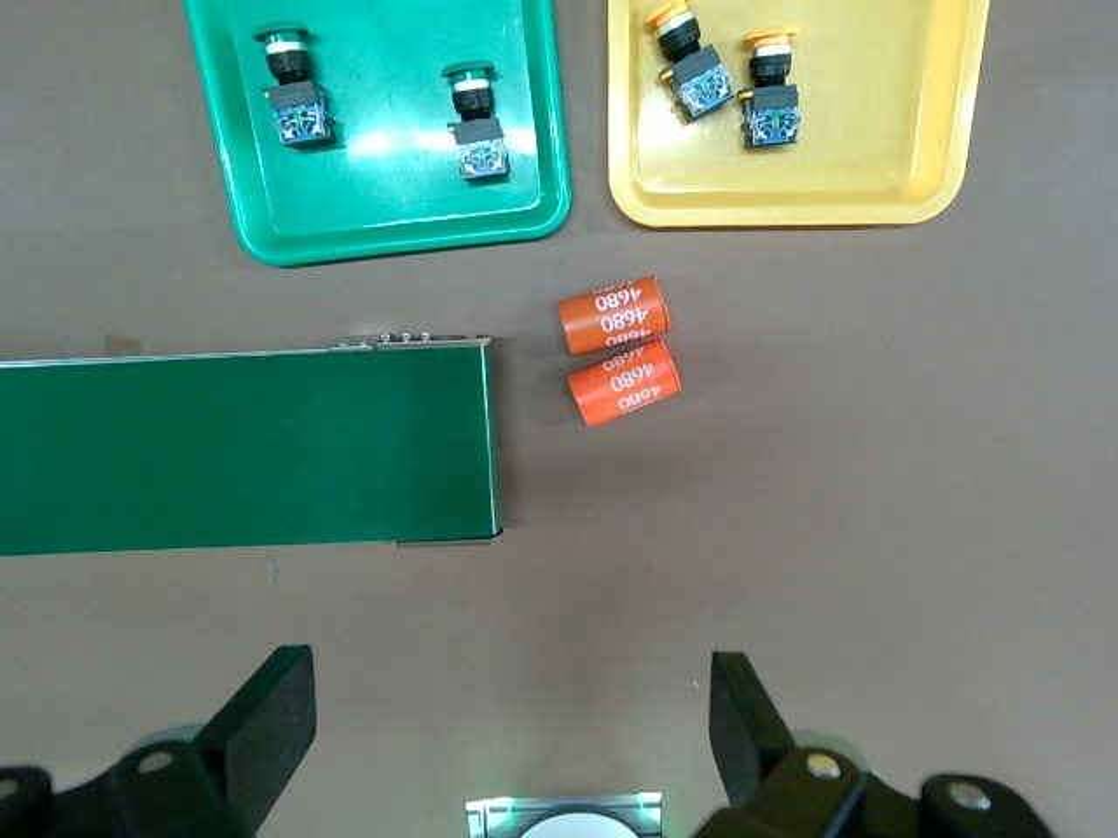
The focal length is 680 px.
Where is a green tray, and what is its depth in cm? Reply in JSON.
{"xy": [378, 192], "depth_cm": 52.2}
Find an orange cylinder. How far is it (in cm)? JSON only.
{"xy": [626, 313], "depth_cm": 51.5}
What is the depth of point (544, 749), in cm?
66.7
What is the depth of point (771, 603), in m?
0.62
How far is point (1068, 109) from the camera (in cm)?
51.2
